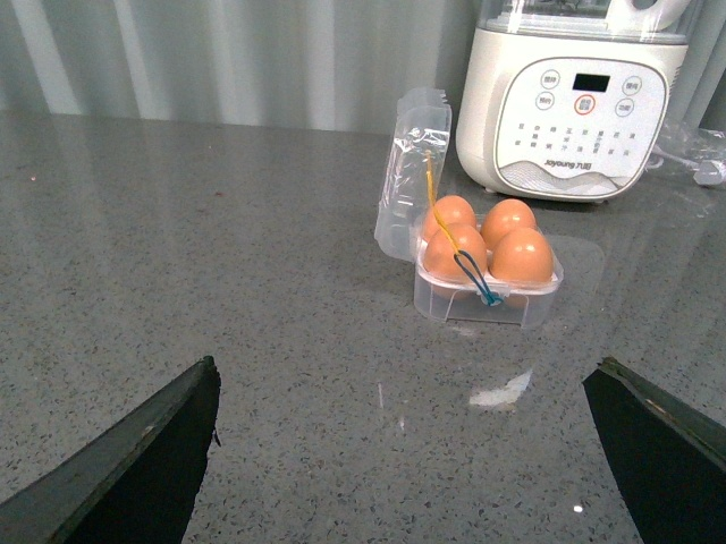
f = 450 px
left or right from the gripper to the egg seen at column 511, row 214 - right
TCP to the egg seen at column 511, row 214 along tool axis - 23.5cm
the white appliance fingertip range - 41.6cm
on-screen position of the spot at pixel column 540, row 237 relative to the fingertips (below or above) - above
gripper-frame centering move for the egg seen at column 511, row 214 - right by 10.1cm, down by 5.6cm
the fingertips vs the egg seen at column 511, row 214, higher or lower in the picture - lower
